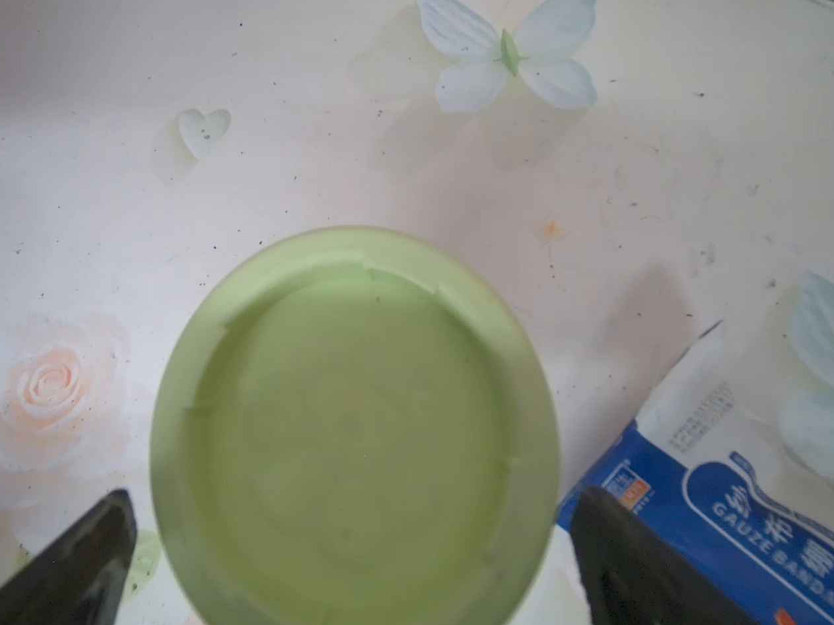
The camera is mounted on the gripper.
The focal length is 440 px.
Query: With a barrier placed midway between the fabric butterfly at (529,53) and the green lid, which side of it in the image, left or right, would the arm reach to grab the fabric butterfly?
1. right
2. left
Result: 1.
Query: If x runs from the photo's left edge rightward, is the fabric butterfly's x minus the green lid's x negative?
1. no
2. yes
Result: 1.
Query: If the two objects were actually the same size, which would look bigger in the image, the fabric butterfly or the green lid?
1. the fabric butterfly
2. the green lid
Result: 2.
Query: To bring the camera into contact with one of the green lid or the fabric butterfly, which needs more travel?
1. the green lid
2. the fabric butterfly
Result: 2.
